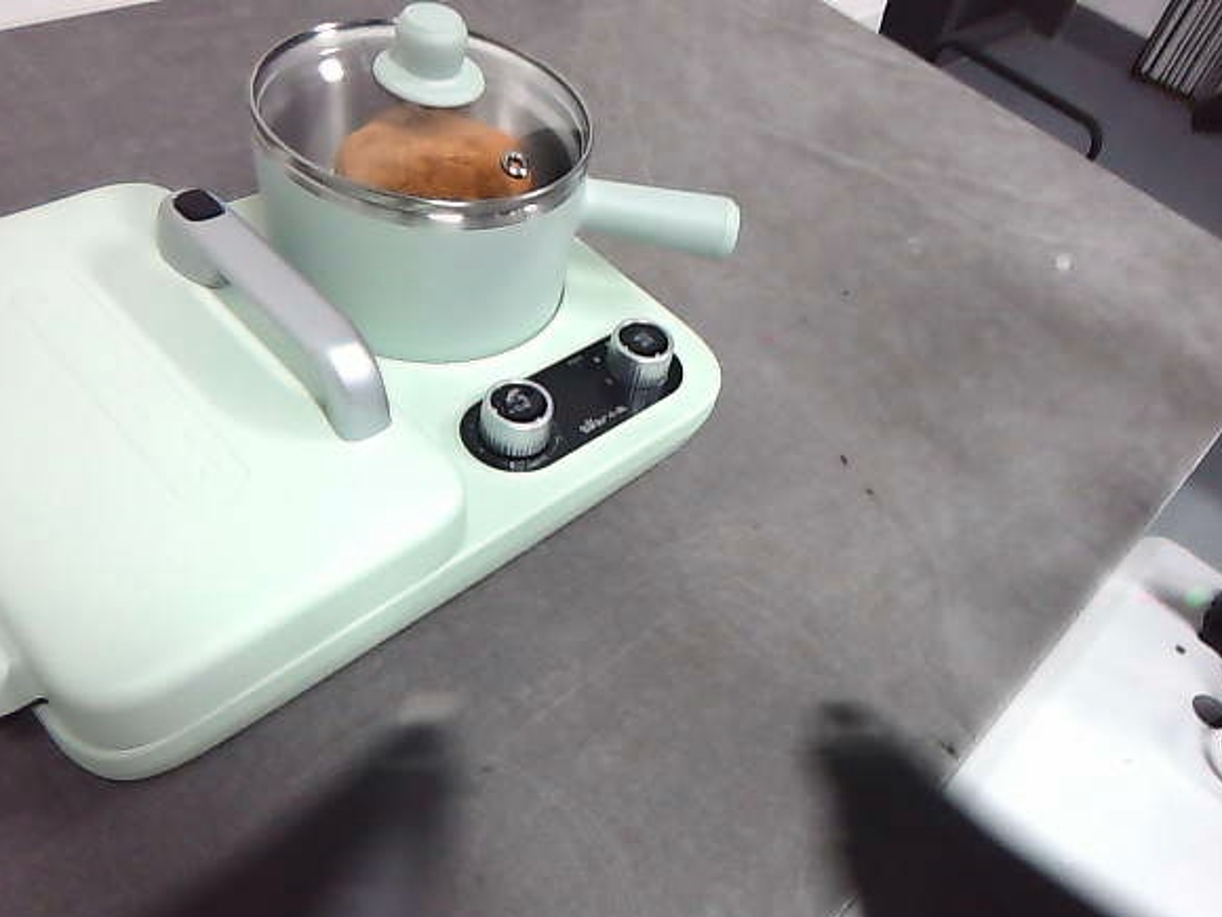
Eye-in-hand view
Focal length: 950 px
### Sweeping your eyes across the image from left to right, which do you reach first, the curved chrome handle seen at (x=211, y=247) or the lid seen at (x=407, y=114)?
the curved chrome handle

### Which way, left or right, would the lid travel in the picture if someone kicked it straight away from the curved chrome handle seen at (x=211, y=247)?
right

